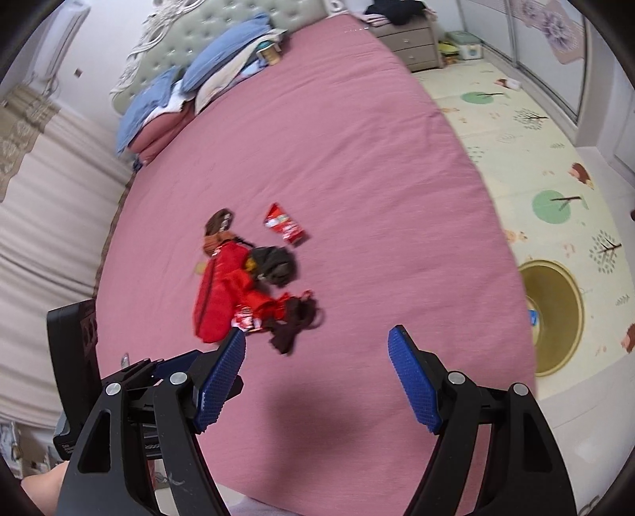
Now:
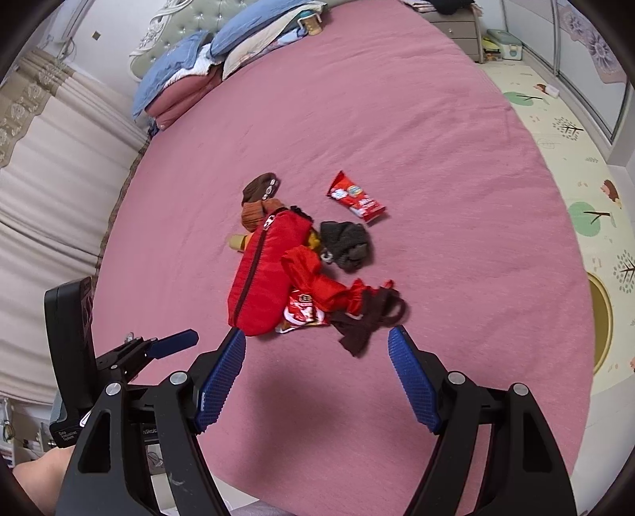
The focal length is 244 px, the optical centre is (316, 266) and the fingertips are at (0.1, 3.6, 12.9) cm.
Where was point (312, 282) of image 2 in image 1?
[246, 297]
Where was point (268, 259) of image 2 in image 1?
[218, 281]
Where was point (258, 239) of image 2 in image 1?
[211, 266]
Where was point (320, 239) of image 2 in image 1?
[256, 261]
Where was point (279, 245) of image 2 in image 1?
[225, 269]
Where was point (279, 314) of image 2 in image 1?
[229, 324]
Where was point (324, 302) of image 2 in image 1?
[255, 312]
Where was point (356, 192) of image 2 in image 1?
[284, 220]
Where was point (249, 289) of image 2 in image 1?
[207, 306]
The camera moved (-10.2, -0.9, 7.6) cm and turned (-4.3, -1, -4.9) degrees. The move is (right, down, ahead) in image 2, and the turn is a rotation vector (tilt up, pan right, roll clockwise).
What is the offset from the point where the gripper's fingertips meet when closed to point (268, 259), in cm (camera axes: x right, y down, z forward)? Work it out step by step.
Match in image 1: (218, 281)
Lens distortion: too large to triangulate
Depth by eye ≈ 34.1 cm
Right of the camera ≈ -6.8 cm
Down from the camera ≈ -1.1 cm
Offset = (right, down, depth) − fingertips = (-6.8, -1.1, 34.1) − (0.1, 3.6, 12.9) = (-6.9, -4.7, 21.2) cm
Between the fingers? no
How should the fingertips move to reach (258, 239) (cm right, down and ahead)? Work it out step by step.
Match in image 1: (211, 266)
Lens distortion: too large to triangulate
Depth by eye ≈ 35.5 cm
Right of the camera = (x − centre x) × depth ÷ focal length = (258 − 316) × 35.5 ÷ 244 = -8.4 cm
Down from the camera = (y − centre y) × depth ÷ focal length = (239 − 266) × 35.5 ÷ 244 = -3.9 cm
Offset = (right, down, depth) − fingertips = (-8.4, -3.9, 35.5) − (0.1, 3.6, 12.9) = (-8.5, -7.5, 22.6) cm
Between the fingers? no
